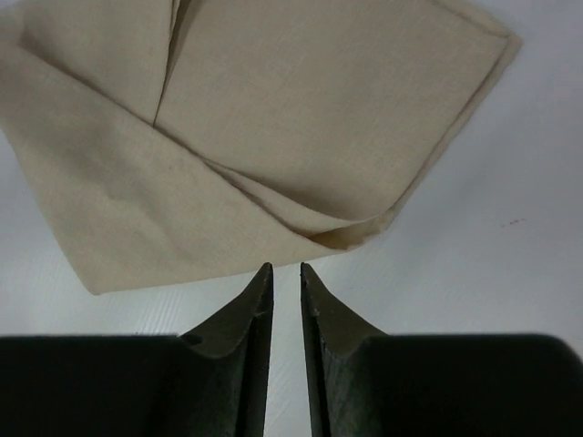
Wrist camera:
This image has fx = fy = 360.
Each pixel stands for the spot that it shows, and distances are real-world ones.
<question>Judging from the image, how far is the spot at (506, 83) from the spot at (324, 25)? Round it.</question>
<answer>Around 0.11 meters.</answer>
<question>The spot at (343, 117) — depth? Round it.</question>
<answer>I'd say 0.23 meters.</answer>
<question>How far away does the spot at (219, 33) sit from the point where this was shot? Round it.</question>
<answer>Depth: 0.23 meters.</answer>
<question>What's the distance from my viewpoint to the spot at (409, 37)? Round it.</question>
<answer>0.21 meters or so.</answer>
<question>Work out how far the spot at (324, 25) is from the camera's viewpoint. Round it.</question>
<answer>The depth is 0.22 meters.</answer>
